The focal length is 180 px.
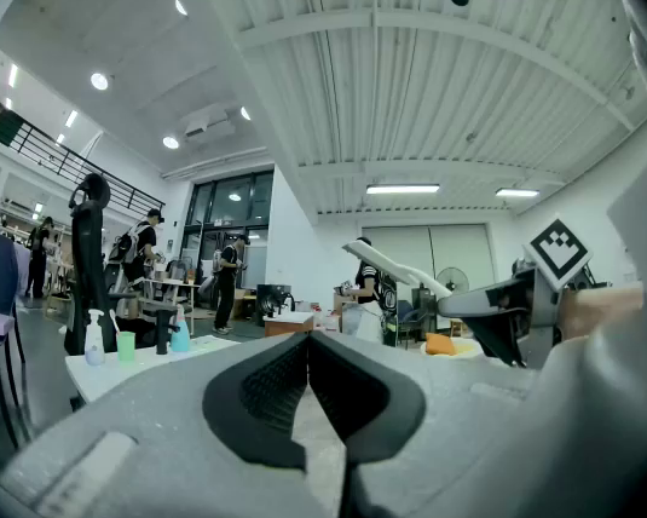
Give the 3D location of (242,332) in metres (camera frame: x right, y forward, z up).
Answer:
(-1.370, 2.887, -1.284)

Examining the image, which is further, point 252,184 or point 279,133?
point 252,184

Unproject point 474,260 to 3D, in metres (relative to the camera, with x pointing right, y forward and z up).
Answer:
(3.902, 4.046, -0.119)

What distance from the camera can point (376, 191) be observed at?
8.788 feet

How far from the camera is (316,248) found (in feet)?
14.26

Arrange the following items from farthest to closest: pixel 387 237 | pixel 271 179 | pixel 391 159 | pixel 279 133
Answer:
pixel 271 179
pixel 387 237
pixel 391 159
pixel 279 133

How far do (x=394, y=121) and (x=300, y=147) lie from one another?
4.071 feet

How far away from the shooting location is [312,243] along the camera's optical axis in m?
4.38

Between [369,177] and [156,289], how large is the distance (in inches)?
262.20

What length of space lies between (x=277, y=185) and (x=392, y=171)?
130.97 inches

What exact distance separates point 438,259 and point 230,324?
4.92 metres

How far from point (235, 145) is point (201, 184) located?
2043mm

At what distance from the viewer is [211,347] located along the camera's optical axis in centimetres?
71.3

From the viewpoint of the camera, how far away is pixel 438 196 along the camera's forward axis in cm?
353.2

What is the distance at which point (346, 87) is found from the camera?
52.44 inches

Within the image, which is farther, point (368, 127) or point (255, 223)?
point (255, 223)

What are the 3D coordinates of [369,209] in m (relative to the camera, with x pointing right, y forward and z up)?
(1.127, 4.287, 1.179)

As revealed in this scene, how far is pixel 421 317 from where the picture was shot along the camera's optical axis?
359.4cm

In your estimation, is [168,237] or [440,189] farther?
[168,237]

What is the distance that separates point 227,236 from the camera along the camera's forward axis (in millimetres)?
5017

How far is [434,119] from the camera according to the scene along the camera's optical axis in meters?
1.62

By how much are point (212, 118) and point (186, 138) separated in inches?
52.01

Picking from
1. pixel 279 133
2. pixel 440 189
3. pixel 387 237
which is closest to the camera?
pixel 279 133
